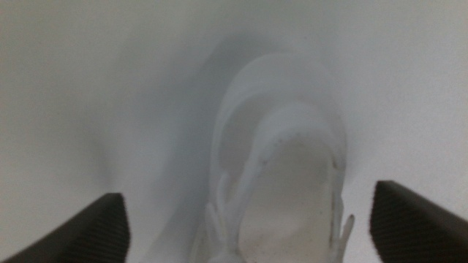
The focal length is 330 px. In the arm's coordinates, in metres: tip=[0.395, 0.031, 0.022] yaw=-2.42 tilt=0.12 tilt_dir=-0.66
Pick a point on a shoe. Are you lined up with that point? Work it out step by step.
Shoe: at (281, 183)
Spot straight below the gripper: (247, 193)
Error right in the image ~ 0.014 m
Error up in the image ~ 0.004 m
Image right, in the arm's axes = (cos(yaw), sin(yaw)) = (cos(-2.42), sin(-2.42)) = (-0.751, -0.661)
Image up, in the arm's axes = (-sin(yaw), cos(yaw)) = (0.661, -0.751)
Move = error right * image right + error up * image up = 0.014 * (-0.751, -0.661) + 0.004 * (0.661, -0.751) = (-0.008, -0.012) m
New position = tip + move = (0.395, 0.031) + (-0.008, -0.012) = (0.387, 0.019) m
Length of the move = sqrt((-0.008)**2 + (-0.012)**2) = 0.014 m
Lined up (within 0.02 m)? 0.014 < 0.02, so yes
